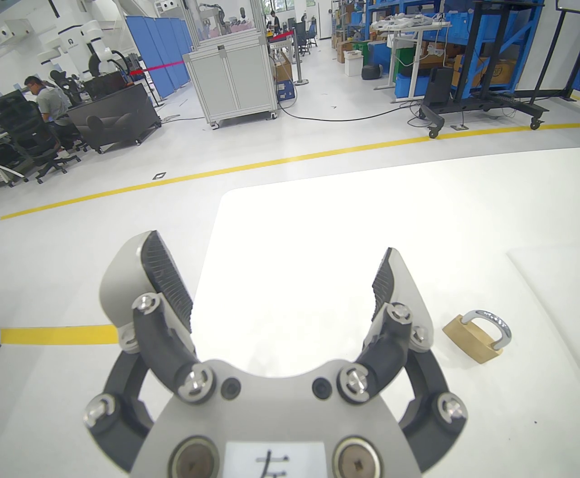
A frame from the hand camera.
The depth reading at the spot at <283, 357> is 0.8 feet.
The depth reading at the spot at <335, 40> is 18.8 feet.
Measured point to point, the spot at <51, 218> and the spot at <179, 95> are 14.7 feet apart.
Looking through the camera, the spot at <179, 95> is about 16.6 feet away.
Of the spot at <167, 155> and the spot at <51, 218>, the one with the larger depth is the spot at <167, 155>.
